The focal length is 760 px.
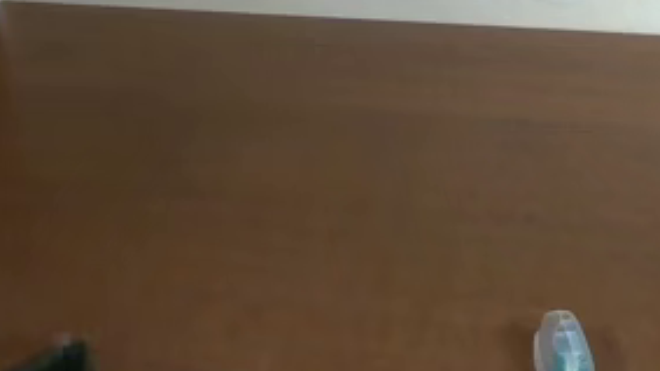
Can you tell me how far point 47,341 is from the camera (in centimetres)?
37.0

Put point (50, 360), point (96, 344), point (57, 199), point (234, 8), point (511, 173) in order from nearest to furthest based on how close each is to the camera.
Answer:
point (50, 360) → point (96, 344) → point (511, 173) → point (57, 199) → point (234, 8)

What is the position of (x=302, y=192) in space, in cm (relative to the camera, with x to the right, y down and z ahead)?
(-1.4, 0.3, 44.4)

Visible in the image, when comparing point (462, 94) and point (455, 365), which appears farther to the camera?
point (462, 94)

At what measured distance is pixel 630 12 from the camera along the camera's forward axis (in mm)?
571

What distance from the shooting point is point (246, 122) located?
0.520 meters

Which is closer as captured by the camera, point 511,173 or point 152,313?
point 152,313

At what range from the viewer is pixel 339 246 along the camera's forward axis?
39.9 cm

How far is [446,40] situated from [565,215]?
24.4 cm

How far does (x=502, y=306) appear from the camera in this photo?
0.348m

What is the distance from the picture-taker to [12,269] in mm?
416

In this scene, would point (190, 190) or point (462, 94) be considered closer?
point (190, 190)

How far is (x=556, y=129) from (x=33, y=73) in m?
0.396

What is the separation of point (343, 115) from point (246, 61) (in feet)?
0.396

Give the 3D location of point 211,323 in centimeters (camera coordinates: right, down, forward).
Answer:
(-5.1, 6.1, 36.5)

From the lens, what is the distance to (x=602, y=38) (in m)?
0.577

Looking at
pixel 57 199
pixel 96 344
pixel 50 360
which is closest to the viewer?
pixel 50 360

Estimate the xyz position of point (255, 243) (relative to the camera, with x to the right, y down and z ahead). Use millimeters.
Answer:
(-36, 29, 410)

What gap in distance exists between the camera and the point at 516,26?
610 mm

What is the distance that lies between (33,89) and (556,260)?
0.407 metres

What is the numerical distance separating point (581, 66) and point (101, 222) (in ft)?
1.117

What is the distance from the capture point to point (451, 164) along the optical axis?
449 millimetres

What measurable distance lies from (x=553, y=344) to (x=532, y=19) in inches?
14.71
